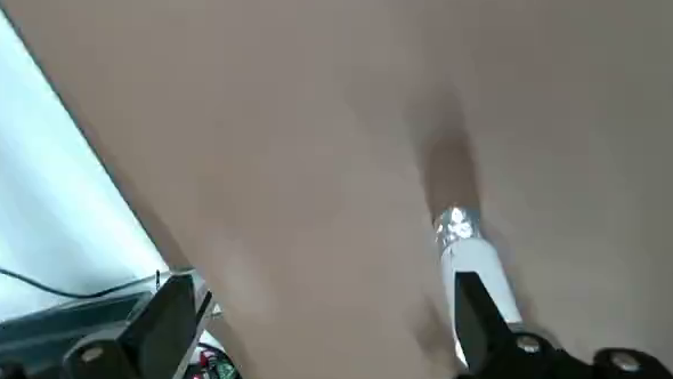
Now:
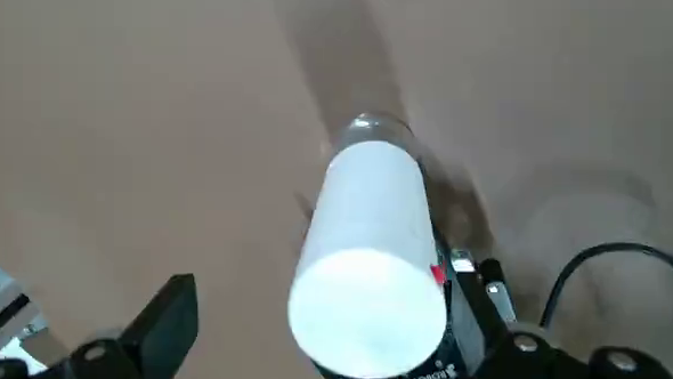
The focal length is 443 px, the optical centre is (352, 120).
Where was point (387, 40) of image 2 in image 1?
[476, 166]
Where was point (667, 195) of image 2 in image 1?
[628, 265]
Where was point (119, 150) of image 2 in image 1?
[292, 211]
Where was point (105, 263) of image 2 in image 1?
[266, 277]
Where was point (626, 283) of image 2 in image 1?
[597, 312]
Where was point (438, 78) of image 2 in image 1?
[503, 189]
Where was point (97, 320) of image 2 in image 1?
[252, 311]
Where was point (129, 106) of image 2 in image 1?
[305, 187]
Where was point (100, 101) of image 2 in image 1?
[286, 182]
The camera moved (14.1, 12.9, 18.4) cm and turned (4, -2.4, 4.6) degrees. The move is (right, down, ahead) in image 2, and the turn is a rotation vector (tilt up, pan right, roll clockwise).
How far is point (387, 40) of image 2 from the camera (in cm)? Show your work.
Same point in image 1: (476, 166)
Lens distortion: small
Corrected for the turn = (476, 166) rotated by (-4, 2.4, -4.6) degrees = (502, 187)
Parallax in y = 187 - 40 = 147 px
Pixels from centre = 187 - 120 = 67 px
Depth = (focal length * move down - pixels from centre * move ahead) / parallax = (443 * 12.9 - 67 * 18.4) / 147 = (5714.7 - 1232.8) / 147 = 4481.9 / 147 = 30.5 cm
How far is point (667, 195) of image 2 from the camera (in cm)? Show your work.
Same point in image 1: (628, 265)
Lens distortion: small
Corrected for the turn = (628, 265) rotated by (-4, 2.4, -4.6) degrees = (674, 280)
Parallax in y = 280 - 195 = 85 px
Pixels from centre = 280 - 120 = 160 px
Depth = (focal length * move down - pixels from centre * move ahead) / parallax = (443 * 12.9 - 160 * 18.4) / 85 = (5714.7 - 2944) / 85 = 2770.7 / 85 = 32.6 cm
